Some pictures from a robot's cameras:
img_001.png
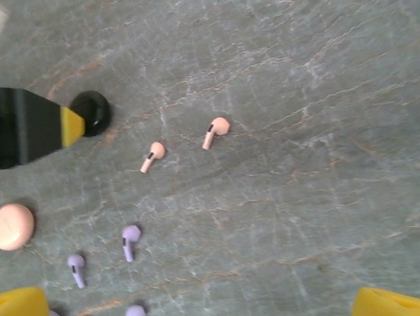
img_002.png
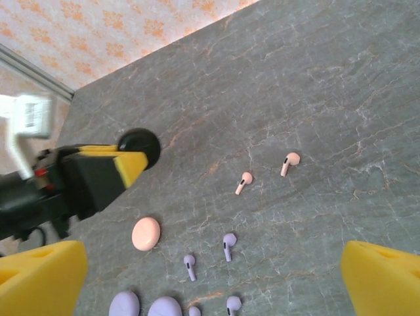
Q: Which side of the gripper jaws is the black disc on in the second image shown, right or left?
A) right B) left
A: B
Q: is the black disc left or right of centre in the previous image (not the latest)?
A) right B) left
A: B
